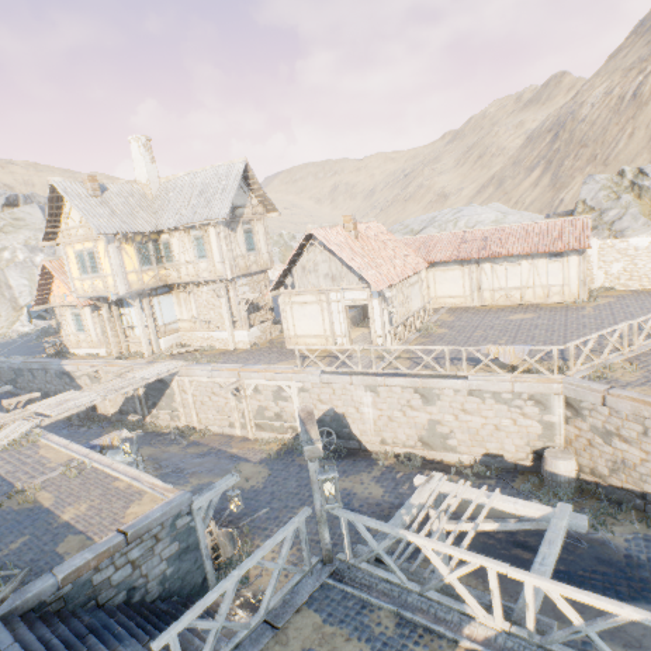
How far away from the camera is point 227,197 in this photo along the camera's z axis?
2318 cm

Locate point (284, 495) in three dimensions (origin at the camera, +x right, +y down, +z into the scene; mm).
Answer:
(-1459, 6159, 16244)

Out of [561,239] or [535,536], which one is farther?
[561,239]

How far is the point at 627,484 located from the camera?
13113 mm

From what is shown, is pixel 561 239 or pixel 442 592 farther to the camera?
pixel 561 239

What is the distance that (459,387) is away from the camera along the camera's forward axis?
52.4ft

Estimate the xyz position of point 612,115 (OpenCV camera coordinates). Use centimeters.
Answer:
(3890, -2834, 6048)

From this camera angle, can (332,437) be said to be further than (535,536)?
Yes

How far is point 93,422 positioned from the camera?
25886 millimetres

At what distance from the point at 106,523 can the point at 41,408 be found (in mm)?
10596

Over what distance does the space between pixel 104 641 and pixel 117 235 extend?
62.2 feet

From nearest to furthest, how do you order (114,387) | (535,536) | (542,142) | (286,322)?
(535,536) < (114,387) < (286,322) < (542,142)

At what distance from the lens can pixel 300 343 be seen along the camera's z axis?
915 inches

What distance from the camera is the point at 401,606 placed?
271 inches

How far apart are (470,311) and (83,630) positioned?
76.1 ft

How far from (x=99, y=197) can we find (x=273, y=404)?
14.3 meters

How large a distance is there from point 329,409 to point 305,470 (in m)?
2.68

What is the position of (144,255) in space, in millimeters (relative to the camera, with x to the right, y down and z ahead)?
(-9807, -3797, 24605)

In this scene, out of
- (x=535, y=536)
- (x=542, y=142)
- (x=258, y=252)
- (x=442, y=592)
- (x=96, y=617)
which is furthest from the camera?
(x=542, y=142)

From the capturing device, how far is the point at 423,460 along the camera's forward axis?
17.2m

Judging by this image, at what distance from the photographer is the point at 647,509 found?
12635 millimetres

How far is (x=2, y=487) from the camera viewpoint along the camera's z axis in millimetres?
12833

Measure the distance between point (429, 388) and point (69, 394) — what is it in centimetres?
1554
